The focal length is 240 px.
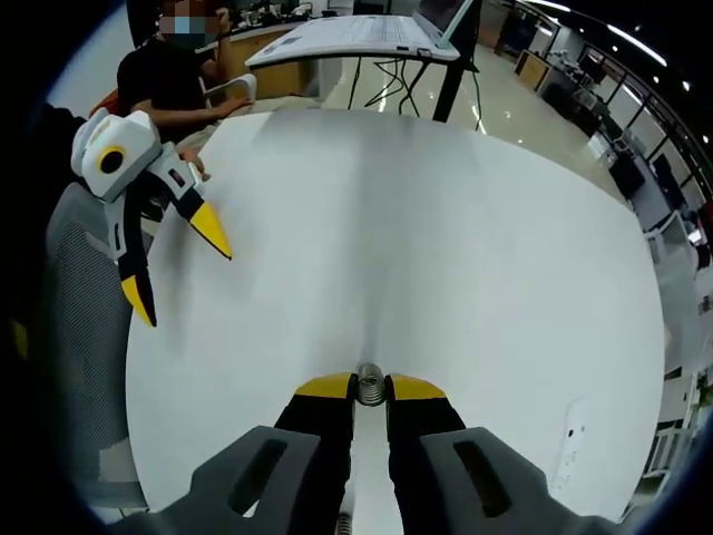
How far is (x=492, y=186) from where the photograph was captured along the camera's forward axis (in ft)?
0.938

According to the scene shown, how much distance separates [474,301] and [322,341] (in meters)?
0.154

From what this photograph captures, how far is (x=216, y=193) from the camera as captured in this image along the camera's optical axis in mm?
254

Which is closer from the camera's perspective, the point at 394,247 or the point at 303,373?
the point at 303,373

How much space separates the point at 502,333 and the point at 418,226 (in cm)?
14.8

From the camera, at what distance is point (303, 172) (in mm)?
269

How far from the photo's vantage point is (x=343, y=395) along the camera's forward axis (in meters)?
0.085

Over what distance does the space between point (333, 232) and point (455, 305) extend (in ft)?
0.471

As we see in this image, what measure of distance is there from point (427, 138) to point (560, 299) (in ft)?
0.985

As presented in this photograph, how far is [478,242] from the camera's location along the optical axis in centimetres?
24.9

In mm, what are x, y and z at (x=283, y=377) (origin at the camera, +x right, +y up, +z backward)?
(-73, -92, -186)

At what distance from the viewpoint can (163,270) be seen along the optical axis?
21.1 centimetres

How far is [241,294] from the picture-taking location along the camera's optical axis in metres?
0.210

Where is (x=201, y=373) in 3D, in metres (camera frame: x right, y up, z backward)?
(-0.163, -0.100, -0.177)

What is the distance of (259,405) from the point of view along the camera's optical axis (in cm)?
17.4

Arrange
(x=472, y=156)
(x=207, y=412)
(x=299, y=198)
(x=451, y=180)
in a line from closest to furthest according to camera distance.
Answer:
(x=207, y=412), (x=299, y=198), (x=451, y=180), (x=472, y=156)

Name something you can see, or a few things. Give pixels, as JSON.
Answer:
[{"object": "spring", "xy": [370, 375]}]

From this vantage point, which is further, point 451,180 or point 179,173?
point 451,180
